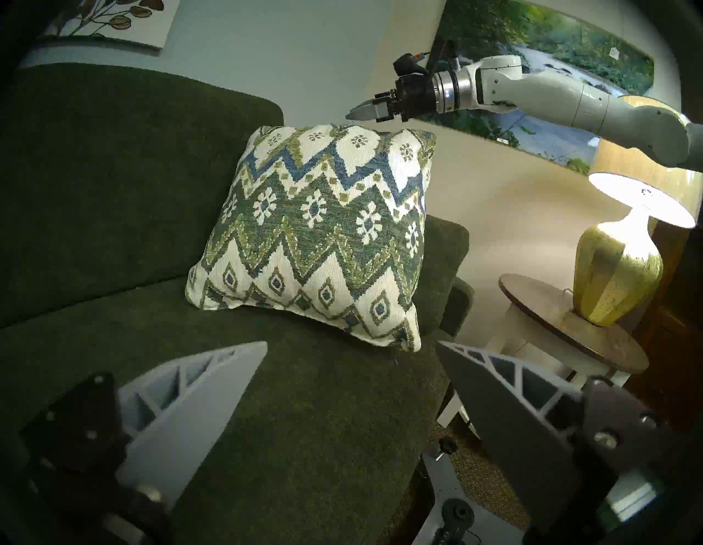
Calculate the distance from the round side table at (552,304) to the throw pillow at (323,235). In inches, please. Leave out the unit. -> 34.7
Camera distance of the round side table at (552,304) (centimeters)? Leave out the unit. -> 85.2
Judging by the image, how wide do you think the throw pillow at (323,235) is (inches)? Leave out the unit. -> 14.3
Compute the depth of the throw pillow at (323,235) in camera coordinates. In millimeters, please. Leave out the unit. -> 397
